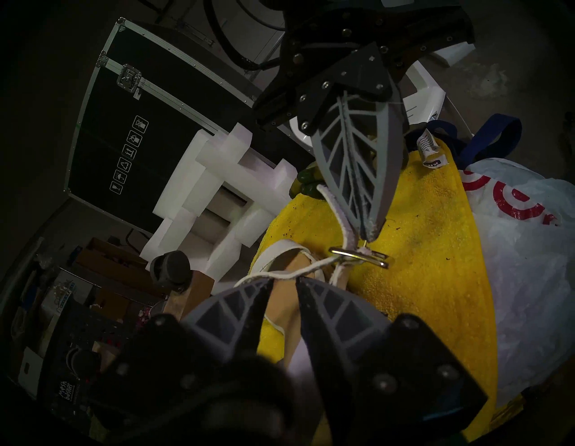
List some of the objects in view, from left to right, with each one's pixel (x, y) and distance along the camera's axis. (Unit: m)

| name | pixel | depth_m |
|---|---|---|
| brown cardboard box | [106, 259] | 2.262 |
| brown cardboard box | [112, 305] | 1.637 |
| white foam block | [151, 250] | 0.961 |
| white foam block | [184, 220] | 0.956 |
| white foam block | [187, 172] | 1.012 |
| white foam block | [208, 184] | 0.853 |
| white foam block | [225, 254] | 1.048 |
| white foam block | [237, 143] | 0.798 |
| white foam block | [239, 177] | 0.819 |
| white foam block | [255, 220] | 0.949 |
| white foam block | [284, 174] | 0.919 |
| yellow cloth | [437, 274] | 0.130 |
| white foam block | [450, 56] | 1.263 |

